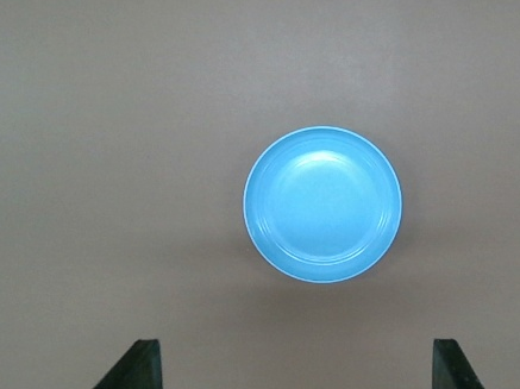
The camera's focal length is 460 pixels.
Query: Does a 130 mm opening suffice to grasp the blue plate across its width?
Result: Nope
